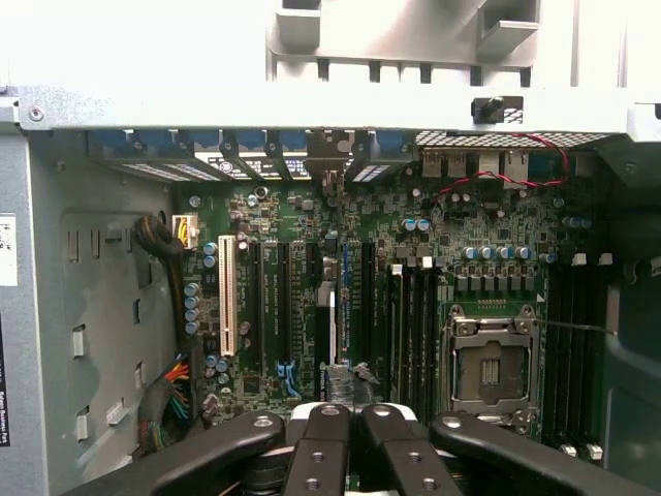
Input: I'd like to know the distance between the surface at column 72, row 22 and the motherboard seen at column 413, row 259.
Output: around 299 millimetres
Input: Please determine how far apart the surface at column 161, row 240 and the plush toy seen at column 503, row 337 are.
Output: not in frame
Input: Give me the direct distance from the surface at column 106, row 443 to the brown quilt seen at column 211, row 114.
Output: not visible
